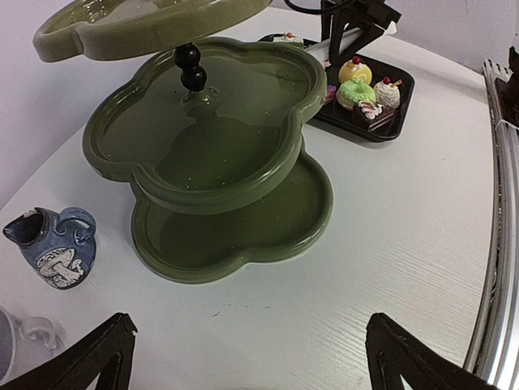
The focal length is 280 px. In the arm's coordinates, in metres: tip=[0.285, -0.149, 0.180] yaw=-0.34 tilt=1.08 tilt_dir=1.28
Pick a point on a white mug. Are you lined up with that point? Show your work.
White mug: pixel (40, 345)
Where the gripper would land if it went straight down: (265, 353)
Error right in the picture ≈ -0.224 m
Error up in the picture ≈ -0.027 m, after correcting for the viewing angle (in raw pixels, the point is above the landing spot)
Picture right, in the arm's axes = (cos(yaw), sin(yaw)) = (cos(-0.34), sin(-0.34)) = (0.943, -0.333)
Picture up, in the arm's axes = (-sin(yaw), cos(yaw)) = (0.333, 0.943)
Move = error right × picture right + error up × picture up = -0.224 × (0.943, -0.333) + (-0.027) × (0.333, 0.943) = (-0.220, 0.049) m
New position = tip + move = (0.285, -0.149) + (-0.220, 0.049) = (0.065, -0.100) m
Distance to move = √((-0.220)² + 0.049²) = 0.225 m
Lined up (within 0.02 m)? 0.225 ≥ 0.02, so no
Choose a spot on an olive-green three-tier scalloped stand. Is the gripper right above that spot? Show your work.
Olive-green three-tier scalloped stand: pixel (200, 133)
Where the gripper would land if it went straight down: (265, 353)
Error right in the picture ≈ -0.047 m
Error up in the picture ≈ 0.160 m
Picture right, in the arm's axes = (cos(yaw), sin(yaw)) = (cos(-0.34), sin(-0.34)) = (0.943, -0.333)
Picture up, in the arm's axes = (-sin(yaw), cos(yaw)) = (0.333, 0.943)
Move = error right × picture right + error up × picture up = -0.047 × (0.943, -0.333) + 0.160 × (0.333, 0.943) = (0.009, 0.167) m
New position = tip + move = (0.285, -0.149) + (0.009, 0.167) = (0.294, 0.018) m
Distance to move = √(0.009² + 0.167²) = 0.167 m
Lined up (within 0.02 m)? 0.167 ≥ 0.02, so no
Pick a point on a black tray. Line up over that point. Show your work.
Black tray: pixel (332, 114)
Where the gripper would land if it went straight down: (265, 353)
Error right in the picture ≈ 0.117 m
Error up in the picture ≈ 0.340 m
Picture right, in the arm's axes = (cos(yaw), sin(yaw)) = (cos(-0.34), sin(-0.34)) = (0.943, -0.333)
Picture up, in the arm's axes = (-sin(yaw), cos(yaw)) = (0.333, 0.943)
Move = error right × picture right + error up × picture up = 0.117 × (0.943, -0.333) + 0.340 × (0.333, 0.943) = (0.224, 0.282) m
New position = tip + move = (0.285, -0.149) + (0.224, 0.282) = (0.509, 0.133) m
Distance to move = √(0.224² + 0.282²) = 0.360 m
Lined up before moving (within 0.02 m)? 0.360 ≥ 0.02, so no
